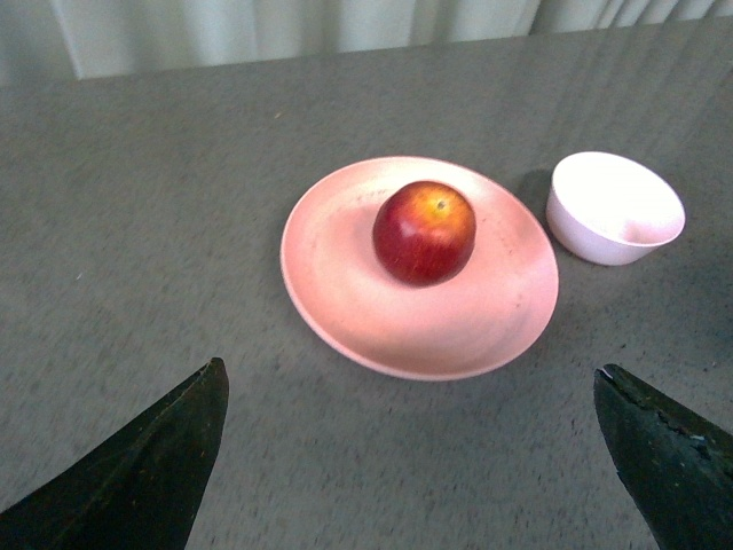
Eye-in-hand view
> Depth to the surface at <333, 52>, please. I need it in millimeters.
617 millimetres
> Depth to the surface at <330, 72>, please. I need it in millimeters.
575 millimetres
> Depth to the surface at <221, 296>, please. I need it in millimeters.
357 millimetres
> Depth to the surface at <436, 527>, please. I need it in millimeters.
271 millimetres
